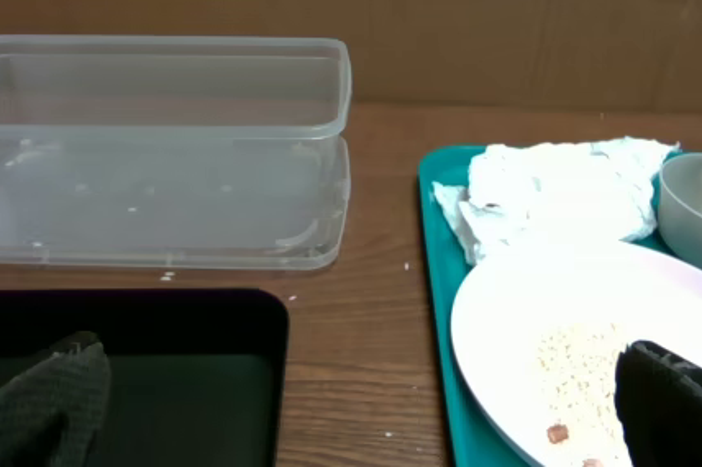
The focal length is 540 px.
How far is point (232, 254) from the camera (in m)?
0.367
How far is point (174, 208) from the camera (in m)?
0.352
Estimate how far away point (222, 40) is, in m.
0.469
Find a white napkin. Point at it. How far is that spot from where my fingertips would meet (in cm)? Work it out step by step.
Where the fingertips would meet: at (360, 362), depth: about 9.5 cm
White napkin: at (555, 190), depth: about 38.8 cm
Forward = object depth - fingertip depth = 38.8 - 9.5 = 29.3 cm
Right of the fingertips: about 13.9 cm
Down from the fingertips: about -2.1 cm
Total distance = sqrt(forward^2 + right^2 + down^2) = sqrt(29.3^2 + 13.9^2 + (-2.1)^2) = 32.5 cm
